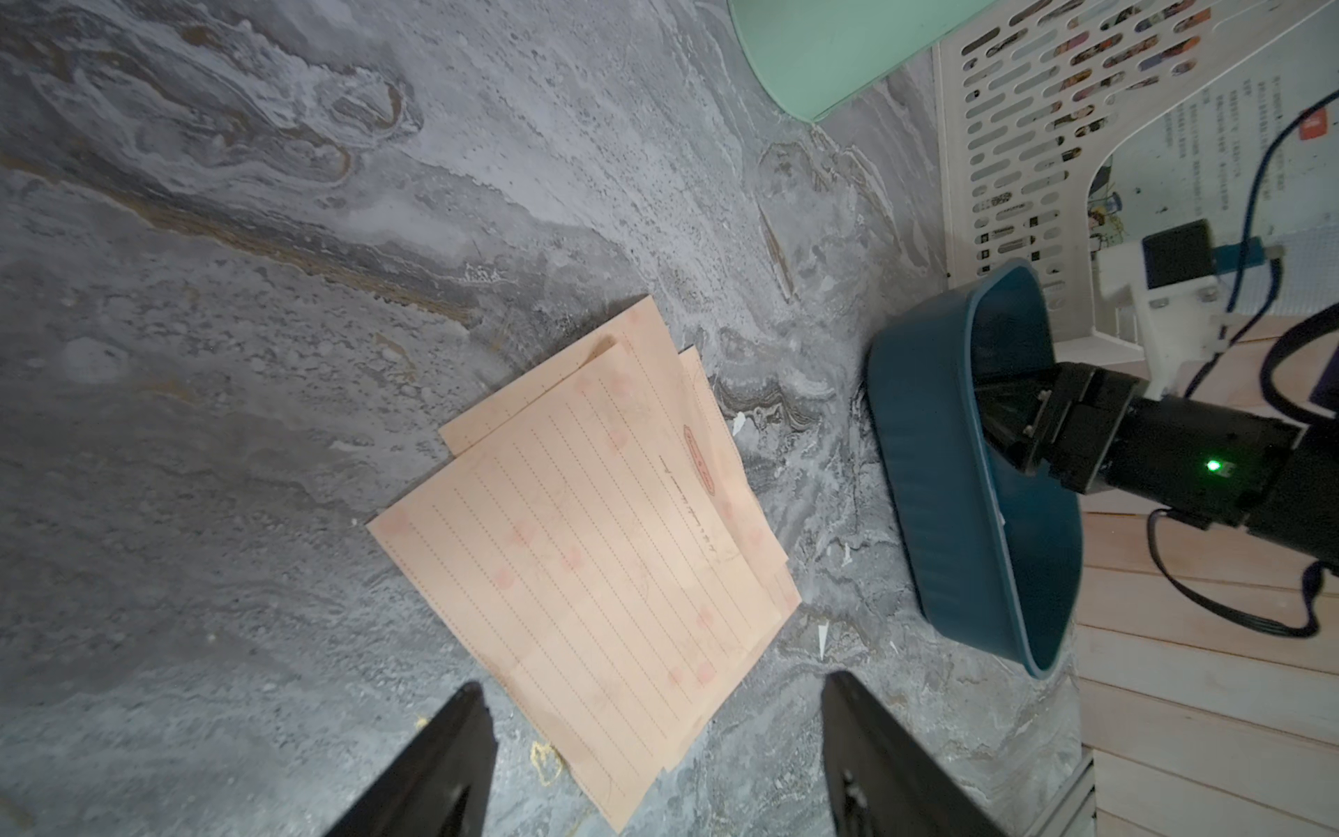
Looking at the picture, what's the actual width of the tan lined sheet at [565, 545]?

Looks like 108 millimetres.

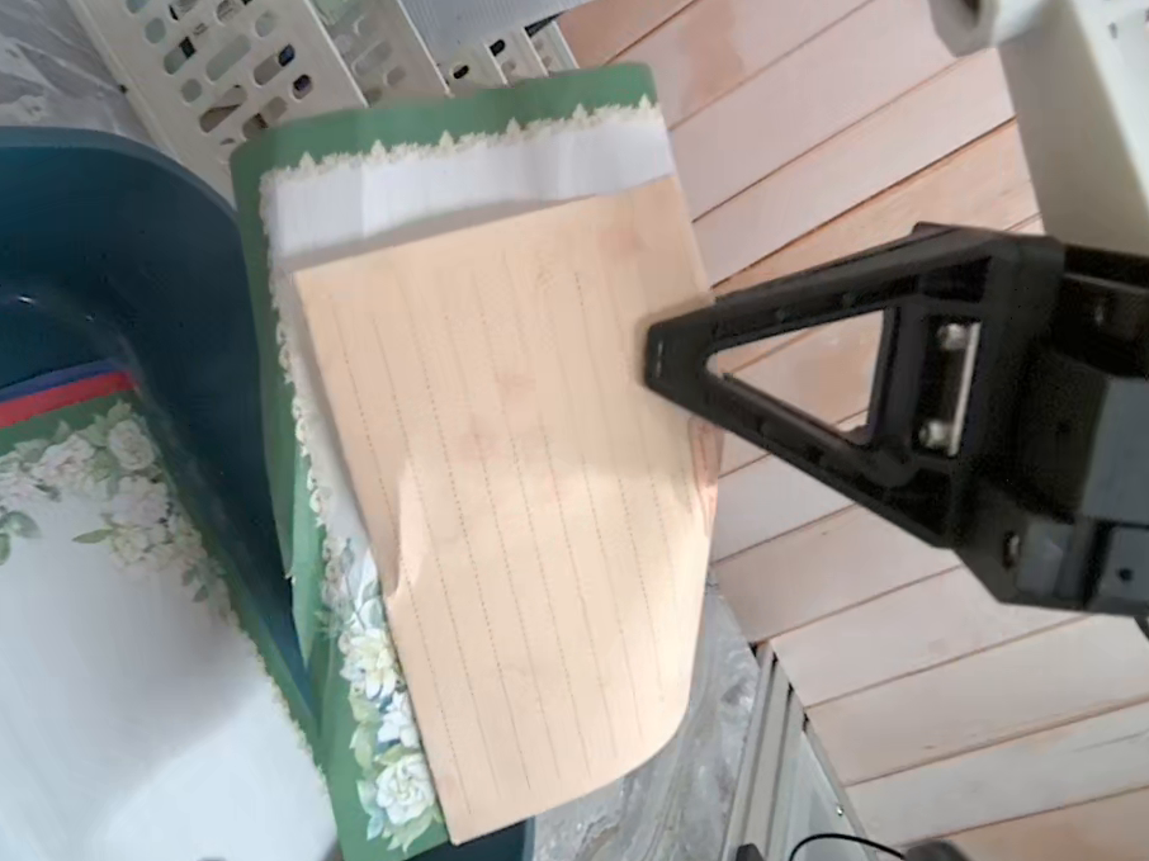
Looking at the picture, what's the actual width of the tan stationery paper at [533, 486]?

Looks like 81 millimetres.

